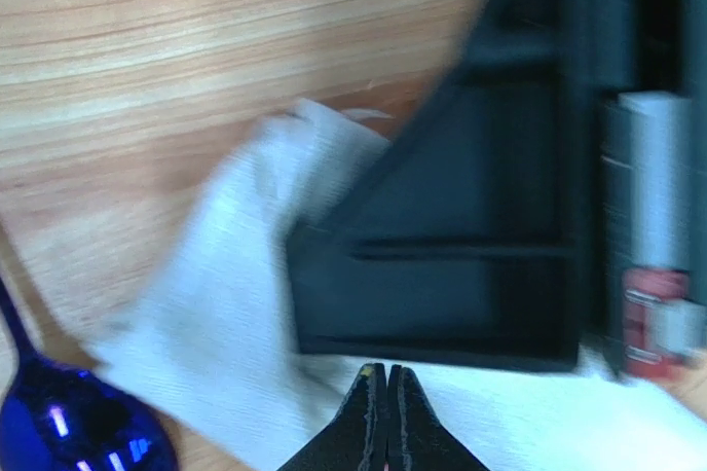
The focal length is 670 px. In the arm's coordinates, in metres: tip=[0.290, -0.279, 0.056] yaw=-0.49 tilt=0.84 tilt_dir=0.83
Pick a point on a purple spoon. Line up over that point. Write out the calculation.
Purple spoon: at (82, 445)
Where the gripper would land: (346, 356)
Offset right in the image ~ -0.069 m
Offset up in the image ~ -0.019 m
Image right, in the arm's axes = (cos(yaw), sin(yaw)) = (cos(-0.49), sin(-0.49)) = (0.882, -0.471)
Image up, in the arm's axes = (-sin(yaw), cos(yaw)) = (0.471, 0.882)
Move = offset right * image right + offset up * image up = -0.069 * (0.882, -0.471) + (-0.019) * (0.471, 0.882) = (-0.070, 0.016) m
Goal = tip + move = (0.290, -0.279) + (-0.070, 0.016) = (0.220, -0.263) m
Length of the move = sqrt((-0.070)**2 + 0.016**2) = 0.072 m
Lined up before the move (within 0.02 m)? 0.072 >= 0.02, so no
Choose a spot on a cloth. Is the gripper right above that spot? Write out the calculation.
Cloth: at (585, 437)
Where the gripper would land: (346, 356)
Offset right in the image ~ 0.076 m
Offset up in the image ~ -0.028 m
Image right, in the arm's axes = (cos(yaw), sin(yaw)) = (cos(-0.49), sin(-0.49)) = (0.882, -0.471)
Image up, in the arm's axes = (-sin(yaw), cos(yaw)) = (0.471, 0.882)
Move = offset right * image right + offset up * image up = 0.076 * (0.882, -0.471) + (-0.028) * (0.471, 0.882) = (0.054, -0.060) m
Goal = tip + move = (0.290, -0.279) + (0.054, -0.060) = (0.344, -0.339) m
Length of the move = sqrt(0.054**2 + (-0.060)**2) = 0.081 m
Lined up (within 0.02 m)? 0.081 >= 0.02, so no
